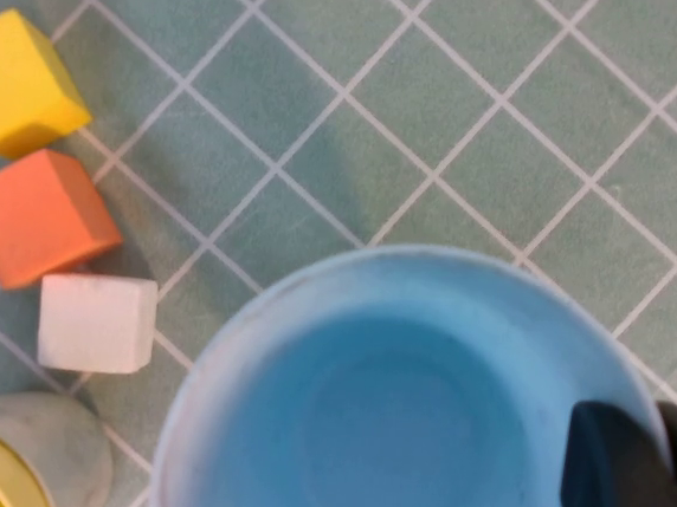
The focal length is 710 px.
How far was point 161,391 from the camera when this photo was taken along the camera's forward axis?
10.88 inches

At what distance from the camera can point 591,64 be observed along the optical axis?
0.281m

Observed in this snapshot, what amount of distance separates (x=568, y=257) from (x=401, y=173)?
0.073m

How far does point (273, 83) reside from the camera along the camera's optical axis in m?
0.279

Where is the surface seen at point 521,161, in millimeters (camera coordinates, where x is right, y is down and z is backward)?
(71, -36, -280)

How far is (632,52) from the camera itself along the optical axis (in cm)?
28.2

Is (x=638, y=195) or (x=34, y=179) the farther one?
(x=638, y=195)

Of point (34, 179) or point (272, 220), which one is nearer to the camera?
point (34, 179)

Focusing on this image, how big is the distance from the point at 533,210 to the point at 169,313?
14.7 cm

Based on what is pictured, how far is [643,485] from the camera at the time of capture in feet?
0.282

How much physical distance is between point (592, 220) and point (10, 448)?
217mm

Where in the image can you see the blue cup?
[405, 427]

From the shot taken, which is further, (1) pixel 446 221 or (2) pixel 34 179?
(1) pixel 446 221

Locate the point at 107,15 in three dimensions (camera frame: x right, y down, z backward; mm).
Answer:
(-90, -92, -280)

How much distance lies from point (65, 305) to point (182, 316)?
0.045 m

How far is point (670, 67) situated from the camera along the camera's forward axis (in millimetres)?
283

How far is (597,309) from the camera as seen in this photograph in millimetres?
281

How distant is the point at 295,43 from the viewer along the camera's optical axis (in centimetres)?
27.9

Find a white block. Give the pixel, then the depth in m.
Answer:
[95,323], 0.248 m
